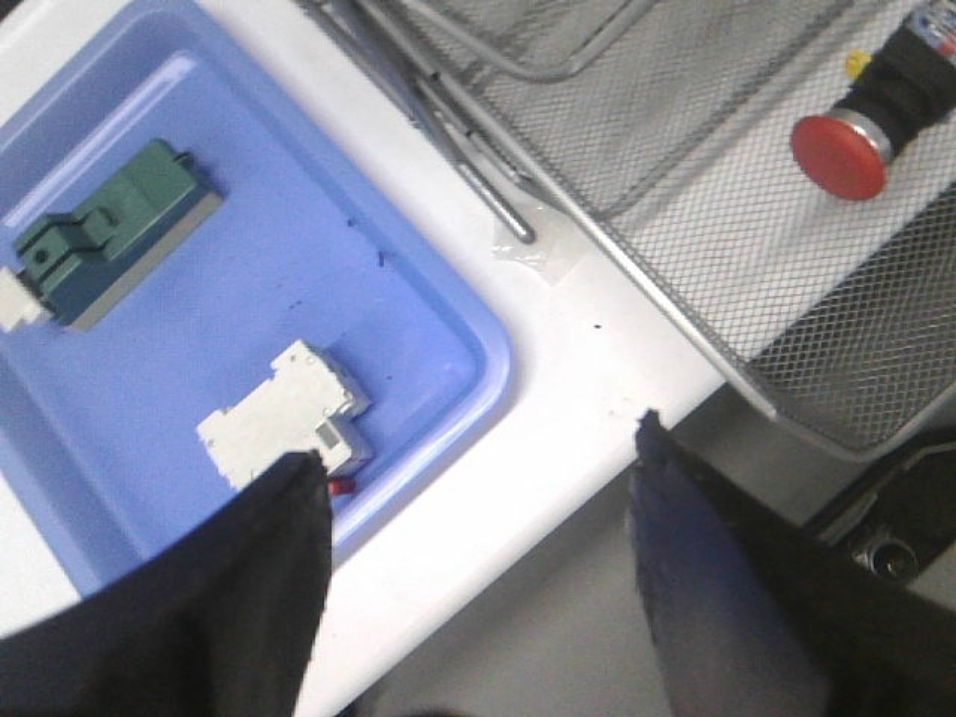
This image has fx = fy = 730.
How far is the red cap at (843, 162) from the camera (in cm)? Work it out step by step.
Physical span ≈ 3.8 cm
Edges: (801, 120), (876, 195)
Apparent span = sqrt((876 - 801)^2 + (195 - 120)^2) = 106 px
Distance from the camera = focal length * physical span / apparent span = 730 * 3.8 / 106 = 26.2 cm
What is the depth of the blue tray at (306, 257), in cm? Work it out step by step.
Physical span ≈ 26.0 cm
Edges: (15, 490), (357, 168)
Apparent span = sqrt((357 - 15)^2 + (490 - 168)^2) = 470 px
Distance from the camera = focal length * physical span / apparent span = 730 * 26.0 / 470 = 40.4 cm
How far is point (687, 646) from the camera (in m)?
0.098
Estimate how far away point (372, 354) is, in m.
0.409
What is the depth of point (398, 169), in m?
0.430
